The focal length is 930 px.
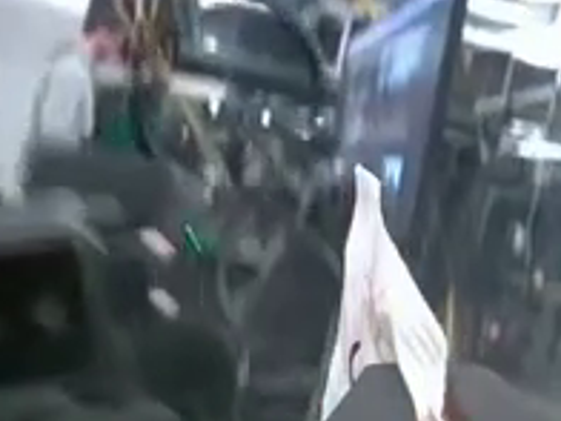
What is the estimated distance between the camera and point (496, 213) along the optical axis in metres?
5.035

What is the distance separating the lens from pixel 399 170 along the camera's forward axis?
1.002 m

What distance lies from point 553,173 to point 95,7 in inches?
102.17

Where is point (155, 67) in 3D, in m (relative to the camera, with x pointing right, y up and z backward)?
(-0.630, 0.726, -4.824)

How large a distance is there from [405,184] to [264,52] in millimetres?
3952

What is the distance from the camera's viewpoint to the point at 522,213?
499.9 cm

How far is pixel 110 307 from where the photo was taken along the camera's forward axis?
0.845 feet

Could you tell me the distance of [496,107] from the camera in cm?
501.8

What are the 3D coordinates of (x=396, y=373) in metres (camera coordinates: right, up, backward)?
(0.013, -0.018, -0.100)

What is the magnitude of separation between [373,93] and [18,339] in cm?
96.3

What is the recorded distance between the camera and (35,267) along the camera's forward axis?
0.252m

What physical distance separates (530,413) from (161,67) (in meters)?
4.838

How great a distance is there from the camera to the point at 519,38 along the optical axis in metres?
4.939

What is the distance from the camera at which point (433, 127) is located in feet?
3.058

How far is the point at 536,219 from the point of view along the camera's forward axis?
498.0 cm

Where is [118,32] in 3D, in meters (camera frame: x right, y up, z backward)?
(-0.830, 0.913, -4.898)
